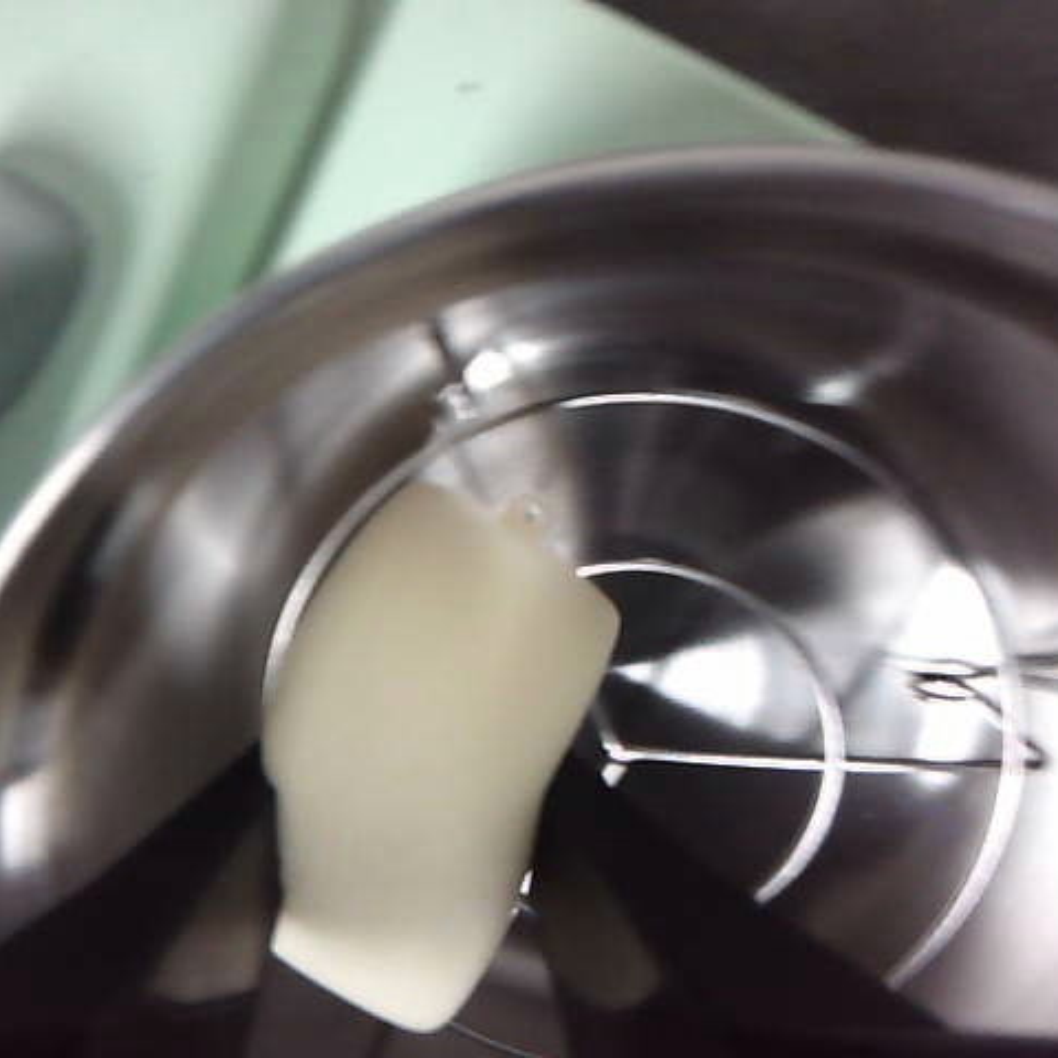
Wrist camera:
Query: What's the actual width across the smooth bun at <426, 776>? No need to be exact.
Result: 30 millimetres
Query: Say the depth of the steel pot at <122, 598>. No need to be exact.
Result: 125 millimetres
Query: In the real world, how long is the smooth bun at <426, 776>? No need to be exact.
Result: 53 millimetres
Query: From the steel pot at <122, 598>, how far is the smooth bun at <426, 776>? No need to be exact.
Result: 48 millimetres
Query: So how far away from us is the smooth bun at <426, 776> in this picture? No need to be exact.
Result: 100 millimetres
